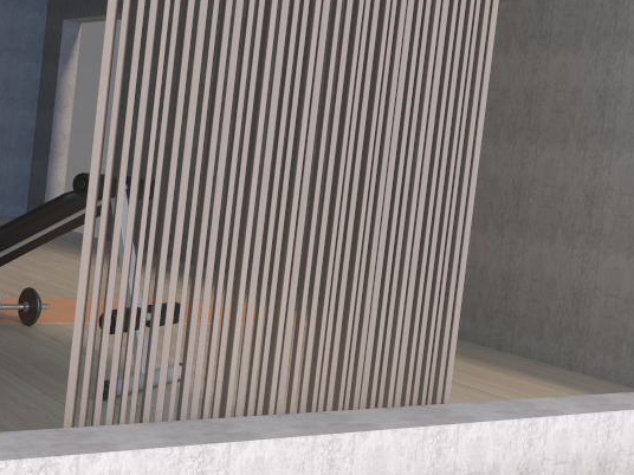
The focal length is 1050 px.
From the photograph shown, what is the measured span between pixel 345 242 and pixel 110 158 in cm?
66

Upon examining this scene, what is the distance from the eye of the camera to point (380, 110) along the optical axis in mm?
2621

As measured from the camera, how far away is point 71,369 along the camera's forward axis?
7.31 ft

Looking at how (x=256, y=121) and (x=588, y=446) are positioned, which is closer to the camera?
(x=256, y=121)

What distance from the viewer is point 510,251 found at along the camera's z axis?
5602 millimetres

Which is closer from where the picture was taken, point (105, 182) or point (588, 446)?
point (105, 182)

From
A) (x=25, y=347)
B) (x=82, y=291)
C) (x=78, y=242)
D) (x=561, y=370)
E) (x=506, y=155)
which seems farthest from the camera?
(x=78, y=242)

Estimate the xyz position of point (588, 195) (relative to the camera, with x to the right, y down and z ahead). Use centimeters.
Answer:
(136, -21, 519)

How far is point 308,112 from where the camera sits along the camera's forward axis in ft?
8.16

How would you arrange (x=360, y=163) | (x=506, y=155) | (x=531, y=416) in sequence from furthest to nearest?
(x=506, y=155)
(x=531, y=416)
(x=360, y=163)

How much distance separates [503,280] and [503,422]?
9.78ft

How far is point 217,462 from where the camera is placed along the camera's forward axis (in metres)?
2.21

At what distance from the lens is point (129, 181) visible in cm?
386

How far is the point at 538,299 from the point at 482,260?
0.47m

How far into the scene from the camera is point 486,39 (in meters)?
2.83

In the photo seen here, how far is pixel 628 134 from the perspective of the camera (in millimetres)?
5009

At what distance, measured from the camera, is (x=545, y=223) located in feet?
17.7

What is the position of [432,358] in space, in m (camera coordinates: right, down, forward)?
(0.31, 0.33, 2.83)

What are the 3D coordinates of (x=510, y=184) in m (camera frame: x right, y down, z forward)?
(1.05, -0.29, 5.63)

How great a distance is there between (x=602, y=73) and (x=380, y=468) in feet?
10.7

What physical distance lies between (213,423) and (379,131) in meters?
0.82

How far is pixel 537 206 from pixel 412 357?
9.43 feet

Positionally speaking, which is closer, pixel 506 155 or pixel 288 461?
pixel 288 461
